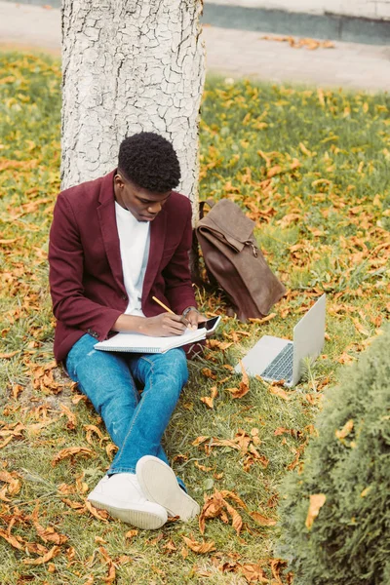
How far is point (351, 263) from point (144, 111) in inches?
61.3

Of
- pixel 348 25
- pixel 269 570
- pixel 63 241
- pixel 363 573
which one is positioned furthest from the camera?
pixel 348 25

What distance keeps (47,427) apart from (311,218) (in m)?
2.52

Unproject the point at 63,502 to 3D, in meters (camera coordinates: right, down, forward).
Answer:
(-0.52, 0.84, 3.19)

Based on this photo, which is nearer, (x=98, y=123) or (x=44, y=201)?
(x=98, y=123)

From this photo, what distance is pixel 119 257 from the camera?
3.66 m

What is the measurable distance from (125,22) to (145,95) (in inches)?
14.5

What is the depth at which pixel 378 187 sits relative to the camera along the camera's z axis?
5719mm

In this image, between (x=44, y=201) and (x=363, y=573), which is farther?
(x=44, y=201)

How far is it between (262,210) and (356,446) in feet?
11.2

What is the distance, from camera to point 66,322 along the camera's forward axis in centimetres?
366

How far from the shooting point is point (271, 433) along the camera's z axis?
11.5ft

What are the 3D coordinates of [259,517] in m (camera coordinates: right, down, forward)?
(0.25, 0.87, 3.08)

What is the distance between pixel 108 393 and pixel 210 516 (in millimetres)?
679

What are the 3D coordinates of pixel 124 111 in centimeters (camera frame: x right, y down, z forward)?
(-37, -95, 419)

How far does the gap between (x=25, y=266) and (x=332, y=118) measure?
137 inches

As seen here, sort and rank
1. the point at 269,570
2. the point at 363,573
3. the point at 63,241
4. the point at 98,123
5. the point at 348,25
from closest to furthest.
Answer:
the point at 363,573 < the point at 269,570 < the point at 63,241 < the point at 98,123 < the point at 348,25

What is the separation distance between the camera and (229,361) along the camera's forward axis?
13.2ft

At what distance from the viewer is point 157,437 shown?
3176 mm

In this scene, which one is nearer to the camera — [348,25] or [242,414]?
[242,414]

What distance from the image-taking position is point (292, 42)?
9.98 metres

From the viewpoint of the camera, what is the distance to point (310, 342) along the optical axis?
3.77 meters

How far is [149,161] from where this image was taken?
327 cm
